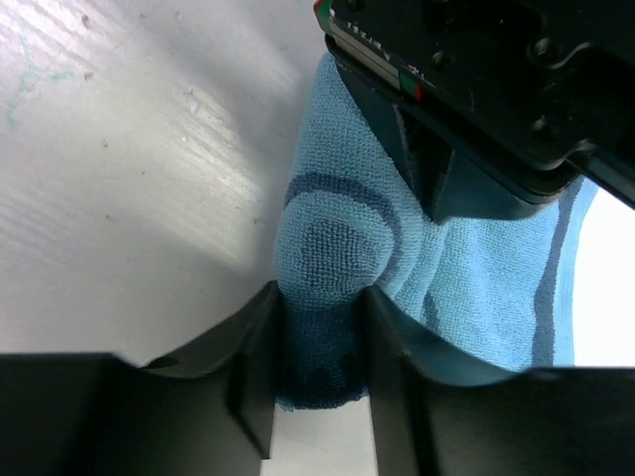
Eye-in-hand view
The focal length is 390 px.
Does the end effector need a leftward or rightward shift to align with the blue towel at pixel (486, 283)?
right
